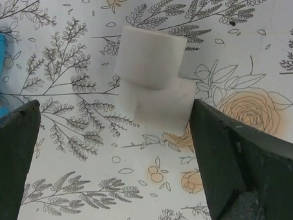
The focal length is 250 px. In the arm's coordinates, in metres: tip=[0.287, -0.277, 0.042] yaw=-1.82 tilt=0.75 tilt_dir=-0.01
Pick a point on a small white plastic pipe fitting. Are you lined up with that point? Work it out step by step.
Small white plastic pipe fitting: at (156, 77)
Going straight down, the gripper lands at: (120, 101)
Gap right in the image ≈ 0.024 m
Gap up in the image ≈ 0.020 m
Image right, in the arm's axes = (cos(yaw), sin(yaw)) = (cos(-1.82), sin(-1.82)) = (-0.247, -0.969)
Image up, in the arm's axes = (-sin(yaw), cos(yaw)) = (0.969, -0.247)
Move = gap right × image right + gap up × image up = 0.024 × (-0.247, -0.969) + 0.020 × (0.969, -0.247) = (0.013, -0.028) m
Target = tip + move = (0.287, -0.277) + (0.013, -0.028) = (0.300, -0.305) m
Distance to move = √(0.013² + (-0.028)²) = 0.031 m
Lined up (within 0.02 m)? 0.031 ≥ 0.02, so no
